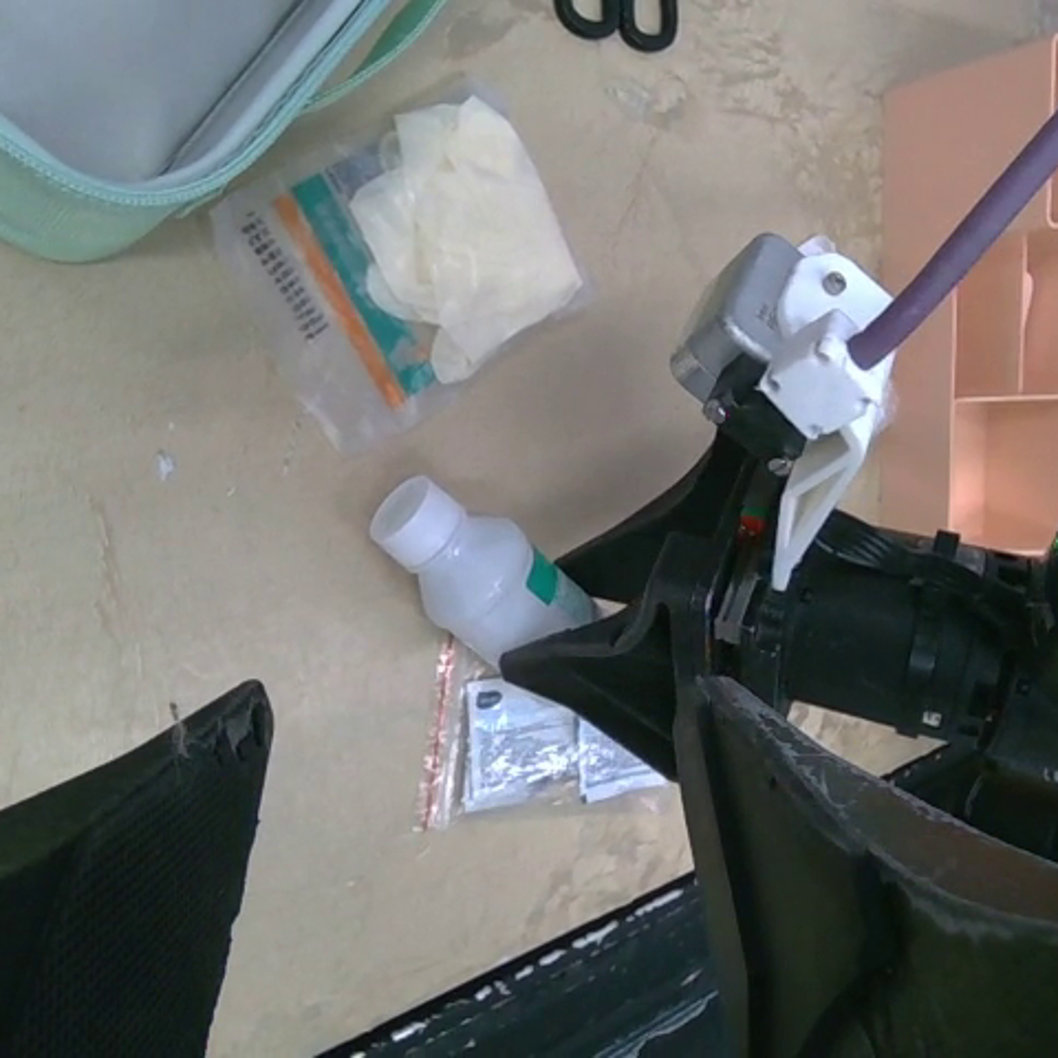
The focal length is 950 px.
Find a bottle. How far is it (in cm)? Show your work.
Position in the image: (503, 600)
Edges: (429, 619), (518, 530)
Size in pixels = sqrt((518 - 429)^2 + (619 - 530)^2) = 126 px
True size: about 4.5 cm
Depth = focal length * true size / size in pixels = 950 * 4.5 / 126 = 33.9 cm
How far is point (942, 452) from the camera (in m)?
0.489
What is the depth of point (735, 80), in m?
0.428
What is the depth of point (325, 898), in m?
0.349
